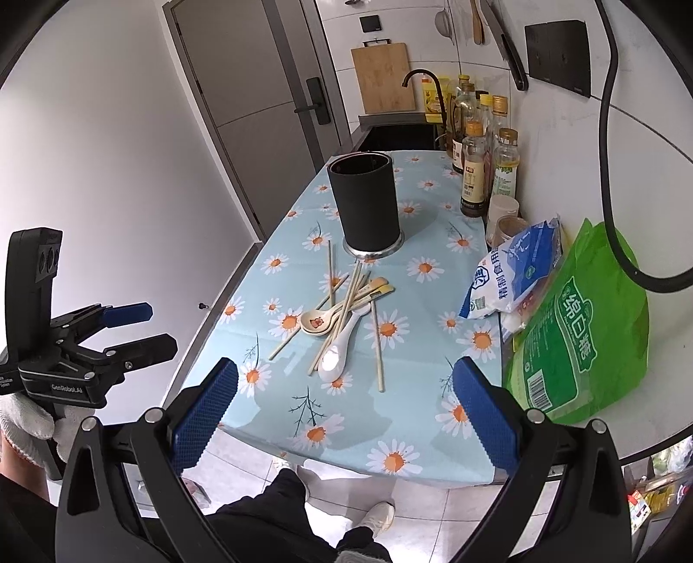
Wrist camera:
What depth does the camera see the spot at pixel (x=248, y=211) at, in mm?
1892 mm

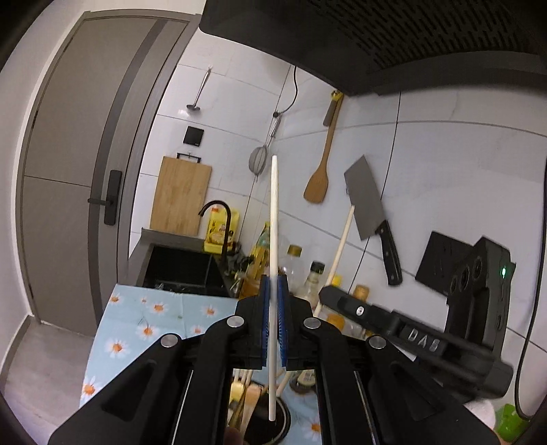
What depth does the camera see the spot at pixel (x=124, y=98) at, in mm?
706 mm

